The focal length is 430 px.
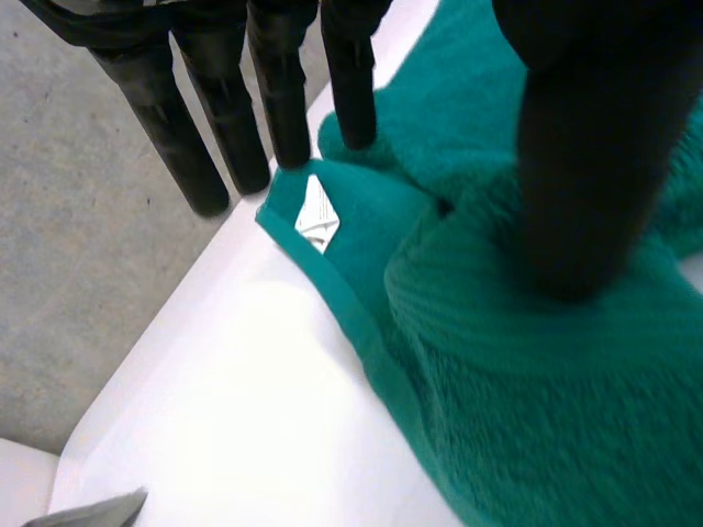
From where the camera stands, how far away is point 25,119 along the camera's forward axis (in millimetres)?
513

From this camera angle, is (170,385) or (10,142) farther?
(10,142)

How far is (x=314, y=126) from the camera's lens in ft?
1.870

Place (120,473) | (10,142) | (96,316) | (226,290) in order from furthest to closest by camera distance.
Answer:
(96,316) → (10,142) → (226,290) → (120,473)

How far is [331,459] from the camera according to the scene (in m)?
0.199

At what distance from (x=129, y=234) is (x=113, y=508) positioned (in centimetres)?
37.9

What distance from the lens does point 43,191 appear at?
53.4cm

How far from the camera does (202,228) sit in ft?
2.075

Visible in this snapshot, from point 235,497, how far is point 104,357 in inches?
18.34

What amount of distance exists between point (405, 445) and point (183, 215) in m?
0.536

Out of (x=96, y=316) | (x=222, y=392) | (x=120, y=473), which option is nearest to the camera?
(x=222, y=392)

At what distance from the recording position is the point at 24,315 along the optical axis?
0.549 metres

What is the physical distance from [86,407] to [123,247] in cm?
23.4

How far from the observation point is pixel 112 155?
562 mm

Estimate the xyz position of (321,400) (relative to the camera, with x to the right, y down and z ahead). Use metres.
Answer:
(-0.017, 0.070, 0.228)

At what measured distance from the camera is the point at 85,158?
0.548m

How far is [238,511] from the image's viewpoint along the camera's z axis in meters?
0.225

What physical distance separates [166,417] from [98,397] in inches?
12.17

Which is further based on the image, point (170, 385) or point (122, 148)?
point (122, 148)

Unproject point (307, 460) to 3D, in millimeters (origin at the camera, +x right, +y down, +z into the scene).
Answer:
(-22, 95, 210)

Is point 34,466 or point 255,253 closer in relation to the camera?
point 255,253

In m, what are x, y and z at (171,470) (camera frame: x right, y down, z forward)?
(-0.128, 0.144, 0.303)

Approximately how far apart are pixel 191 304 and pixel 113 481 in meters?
0.201
